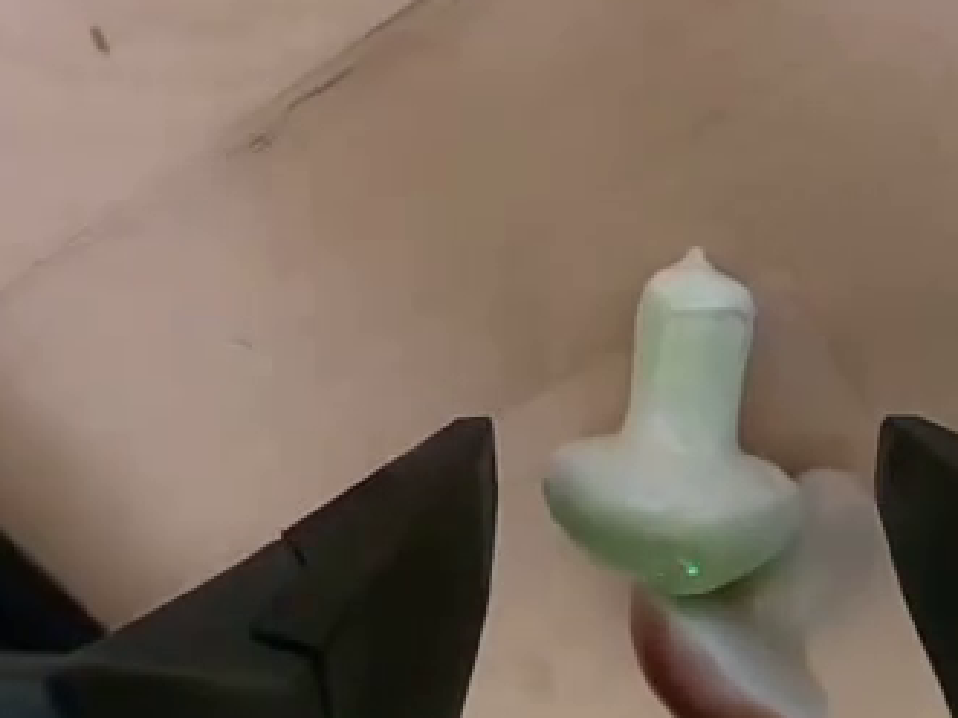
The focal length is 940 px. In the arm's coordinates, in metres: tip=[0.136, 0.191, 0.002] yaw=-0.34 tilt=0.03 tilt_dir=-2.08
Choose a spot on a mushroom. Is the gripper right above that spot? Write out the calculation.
Mushroom: at (678, 450)
Spot straight below the gripper: (690, 476)
Gap right in the picture ≈ -0.001 m
Gap up in the picture ≈ 0.006 m
Picture right, in the arm's axes = (cos(yaw), sin(yaw)) = (cos(-0.34), sin(-0.34)) = (0.943, -0.333)
Picture up, in the arm's axes = (-sin(yaw), cos(yaw)) = (0.333, 0.943)
Move = gap right · picture right + gap up · picture up = -0.001 · (0.943, -0.333) + 0.006 · (0.333, 0.943) = (0.001, 0.006) m
Goal = tip + move = (0.136, 0.191) + (0.001, 0.006) = (0.137, 0.197) m
Length of the move = √(0.001² + 0.006²) = 0.006 m
Lined up (within 0.02 m)? 0.006 < 0.02, so yes
